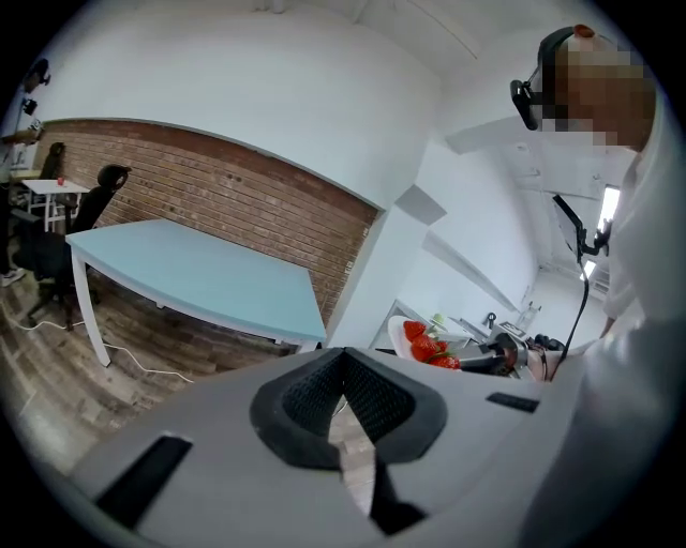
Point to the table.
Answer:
(192, 273)

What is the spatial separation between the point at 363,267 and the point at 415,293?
2.630ft

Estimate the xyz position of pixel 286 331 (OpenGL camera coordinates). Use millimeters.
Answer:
(-185, -196, -500)

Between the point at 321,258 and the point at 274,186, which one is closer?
the point at 274,186

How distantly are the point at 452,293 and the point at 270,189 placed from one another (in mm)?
2280

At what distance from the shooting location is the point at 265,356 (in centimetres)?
114.4

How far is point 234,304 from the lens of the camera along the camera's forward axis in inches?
19.02

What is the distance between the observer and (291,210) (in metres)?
1.102

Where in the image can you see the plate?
(400,335)

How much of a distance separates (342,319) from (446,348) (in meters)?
1.147

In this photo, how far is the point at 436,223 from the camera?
54.66 inches

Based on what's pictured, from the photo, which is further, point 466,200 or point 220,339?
point 466,200

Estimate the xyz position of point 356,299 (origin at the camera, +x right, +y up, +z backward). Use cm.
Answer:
(10.7, -21.5, -126.4)

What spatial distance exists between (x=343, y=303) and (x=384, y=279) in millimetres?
387

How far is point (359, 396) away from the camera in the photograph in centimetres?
8.7

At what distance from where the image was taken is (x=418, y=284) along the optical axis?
162.4 cm

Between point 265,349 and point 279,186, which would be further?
point 265,349

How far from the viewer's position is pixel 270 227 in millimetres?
1095

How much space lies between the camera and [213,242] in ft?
2.876
